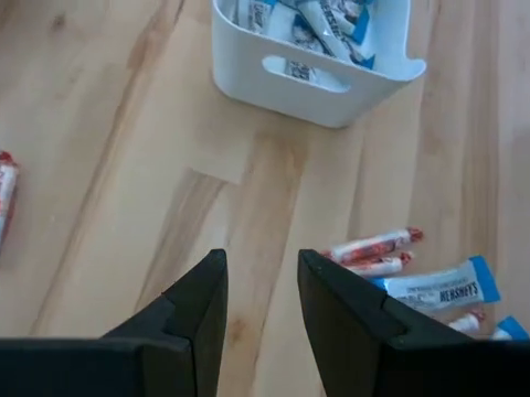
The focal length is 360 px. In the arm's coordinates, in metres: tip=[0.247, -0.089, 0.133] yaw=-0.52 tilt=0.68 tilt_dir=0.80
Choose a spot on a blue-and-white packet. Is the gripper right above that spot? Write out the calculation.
Blue-and-white packet: pixel (509, 331)
Going straight down, the gripper lands at: (207, 290)
Gap right in the image ≈ 0.217 m
Gap up in the image ≈ -0.029 m
Image right, in the arm's axes = (cos(yaw), sin(yaw)) = (cos(-0.52), sin(-0.52)) = (0.868, -0.497)
Image up, in the arm's axes = (-sin(yaw), cos(yaw)) = (0.497, 0.868)
Move = gap right * image right + gap up * image up = 0.217 * (0.868, -0.497) + (-0.029) * (0.497, 0.868) = (0.174, -0.133) m
Goal = tip + move = (0.247, -0.089) + (0.174, -0.133) = (0.421, -0.222) m
Distance to move = sqrt(0.174^2 + (-0.133)^2) = 0.219 m
Lined up (within 0.02 m)? 0.219 >= 0.02, so no
